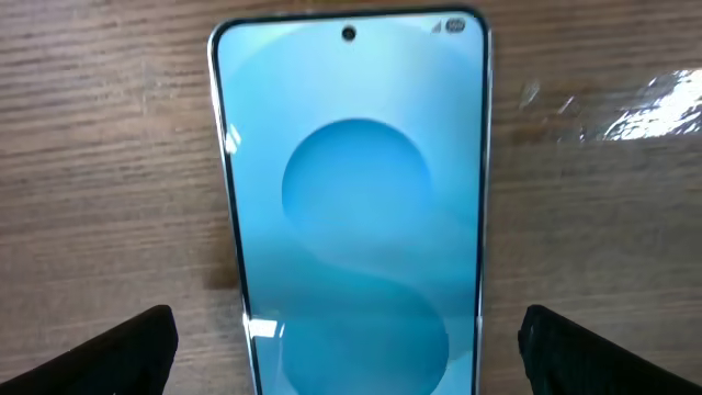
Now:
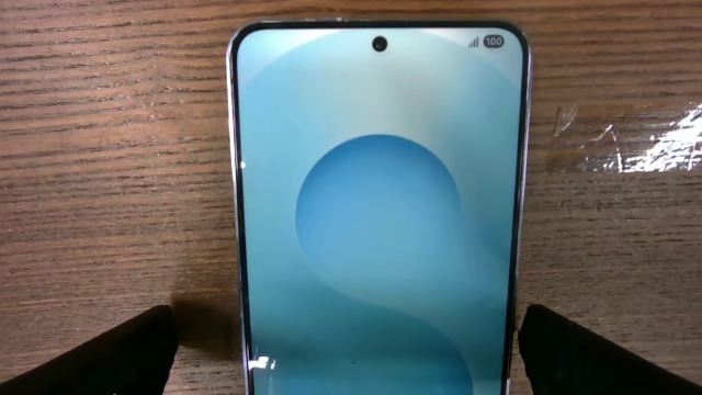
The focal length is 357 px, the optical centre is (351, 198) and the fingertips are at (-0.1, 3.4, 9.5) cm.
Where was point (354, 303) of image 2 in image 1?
[340, 271]
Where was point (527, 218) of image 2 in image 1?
[494, 189]
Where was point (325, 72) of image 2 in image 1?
[300, 63]
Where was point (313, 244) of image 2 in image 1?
[299, 220]
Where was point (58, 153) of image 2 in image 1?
[63, 148]
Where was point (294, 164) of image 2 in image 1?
[278, 147]
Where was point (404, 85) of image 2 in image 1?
[373, 71]
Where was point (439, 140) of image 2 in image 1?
[410, 120]
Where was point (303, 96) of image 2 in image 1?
[281, 86]
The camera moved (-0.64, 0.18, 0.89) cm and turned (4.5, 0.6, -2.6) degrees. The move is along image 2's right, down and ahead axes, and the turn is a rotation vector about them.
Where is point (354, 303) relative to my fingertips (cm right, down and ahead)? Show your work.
Match in image 1: (340, 271)
Lens distortion: small
With the camera's turn undone = (340, 271) rotated by (-4.5, -0.6, 2.6) degrees = (332, 300)
Disparity in x = 332 - 354 = -22 px
Pixels from centre = 332 - 351 = -19 px
Depth = (focal length × move right - pixels from centre × move ahead) / disparity = (357 × (-0.64) - (-19) × 0.89) / (-22) = (-228.48 - (-16.91)) / (-22) = -211.57 / (-22) = 9.6 cm
Right of the camera = (x - centre x) × depth / focal length = (354 - 351) × 9.6 / 357 = 0.1 cm
Down from the camera = (y - centre y) × depth / focal length = (303 - 198) × 9.6 / 357 = 2.8 cm
From the fingertips = (right, down, depth) - fingertips = (0.1, 2.8, 9.6) - (-0.1, 3.4, 9.5) = (0.2, -0.6, 0.1) cm
Would the fingertips close on that exact spot? yes
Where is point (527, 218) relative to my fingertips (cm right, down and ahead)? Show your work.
Match in image 1: (494, 189)
Lens distortion: small
With the camera's turn undone = (494, 189) rotated by (-4.5, -0.6, 2.6) degrees = (490, 223)
Disparity in x = 490 - 527 = -37 px
Pixels from centre = 490 - 351 = 139 px
Depth = (focal length × move right - pixels from centre × move ahead) / disparity = (357 × (-0.64) - 139 × 0.89) / (-37) = (-228.48 - 123.71) / (-37) = -352.19 / (-37) = 9.5 cm
Right of the camera = (x - centre x) × depth / focal length = (527 - 351) × 9.5 / 357 = 4.7 cm
Down from the camera = (y - centre y) × depth / focal length = (218 - 198) × 9.5 / 357 = 0.5 cm
From the fingertips = (right, down, depth) - fingertips = (4.7, 0.5, 9.5) - (-0.1, 3.4, 9.5) = (4.8, -2.9, 0.0) cm
Would the fingertips close on that exact spot? no
